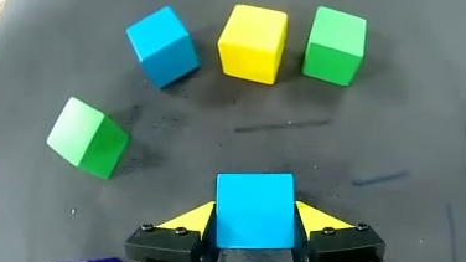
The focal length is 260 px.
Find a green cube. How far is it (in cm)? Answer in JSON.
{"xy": [84, 137], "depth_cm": 10.4}
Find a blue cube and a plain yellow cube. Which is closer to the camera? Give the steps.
Blue cube: pixel (254, 203), depth ~ 9.2 cm
Plain yellow cube: pixel (252, 39), depth ~ 12.8 cm
Compare the depths: 9.2 < 12.8
Closer to the camera: blue cube
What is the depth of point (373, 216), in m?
0.120
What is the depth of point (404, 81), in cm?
15.4
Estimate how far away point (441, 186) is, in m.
0.125
